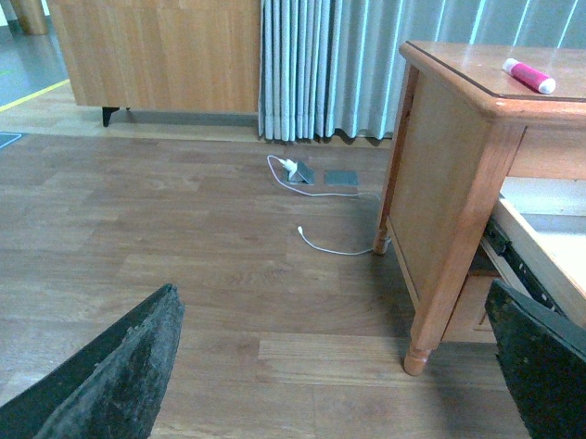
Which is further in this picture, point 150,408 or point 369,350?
point 369,350

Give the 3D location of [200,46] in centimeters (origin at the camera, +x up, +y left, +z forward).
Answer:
(69.0, 36.8, 147.8)

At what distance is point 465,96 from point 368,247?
628 millimetres

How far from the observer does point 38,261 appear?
3.021 feet

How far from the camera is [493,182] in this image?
434mm

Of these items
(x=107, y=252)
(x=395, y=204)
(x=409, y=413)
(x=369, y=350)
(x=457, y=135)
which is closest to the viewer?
(x=457, y=135)

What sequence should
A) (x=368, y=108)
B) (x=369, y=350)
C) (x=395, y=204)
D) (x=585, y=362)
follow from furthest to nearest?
(x=368, y=108) > (x=395, y=204) > (x=369, y=350) > (x=585, y=362)

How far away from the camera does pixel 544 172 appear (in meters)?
0.425

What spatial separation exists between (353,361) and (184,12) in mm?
1382

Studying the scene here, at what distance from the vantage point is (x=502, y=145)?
0.407 metres

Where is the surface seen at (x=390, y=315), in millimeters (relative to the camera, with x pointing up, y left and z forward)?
(-211, -215, 806)

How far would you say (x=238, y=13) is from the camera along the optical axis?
54.82 inches

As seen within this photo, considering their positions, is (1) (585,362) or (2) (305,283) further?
(2) (305,283)

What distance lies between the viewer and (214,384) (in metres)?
0.649

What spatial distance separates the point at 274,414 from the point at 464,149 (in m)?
0.500

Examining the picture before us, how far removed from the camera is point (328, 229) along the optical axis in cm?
107.4

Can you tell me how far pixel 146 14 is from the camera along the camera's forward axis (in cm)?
142.4

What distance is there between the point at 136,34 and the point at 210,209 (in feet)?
2.825

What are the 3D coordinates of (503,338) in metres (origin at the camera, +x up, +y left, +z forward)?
(-0.030, -0.052, 0.091)

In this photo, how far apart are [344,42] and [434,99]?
0.960m

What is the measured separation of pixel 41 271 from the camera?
890 millimetres

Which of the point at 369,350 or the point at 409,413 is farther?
the point at 369,350

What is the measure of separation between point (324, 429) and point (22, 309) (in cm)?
68.1
